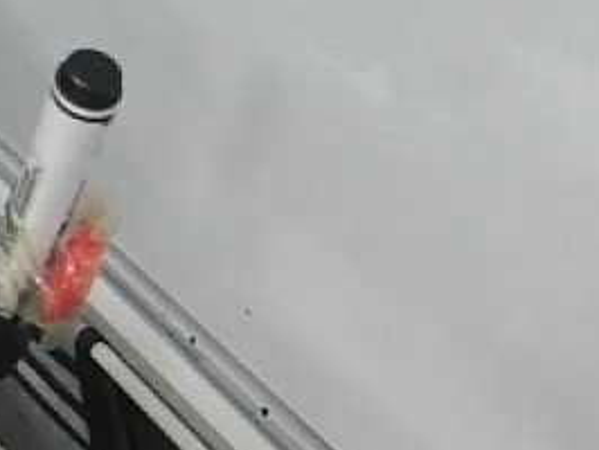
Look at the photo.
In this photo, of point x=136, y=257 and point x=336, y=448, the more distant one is point x=136, y=257.
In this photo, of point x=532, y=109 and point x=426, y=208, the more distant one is point x=426, y=208.
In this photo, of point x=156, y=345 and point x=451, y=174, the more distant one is point x=156, y=345.
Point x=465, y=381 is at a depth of 0.31 m.
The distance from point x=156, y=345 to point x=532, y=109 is 0.29 m.
